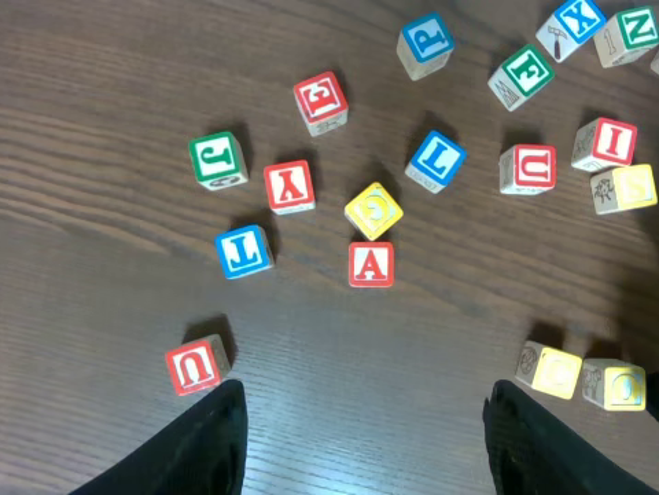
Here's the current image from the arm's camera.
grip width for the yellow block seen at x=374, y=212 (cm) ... 3
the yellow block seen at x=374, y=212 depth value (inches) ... 12
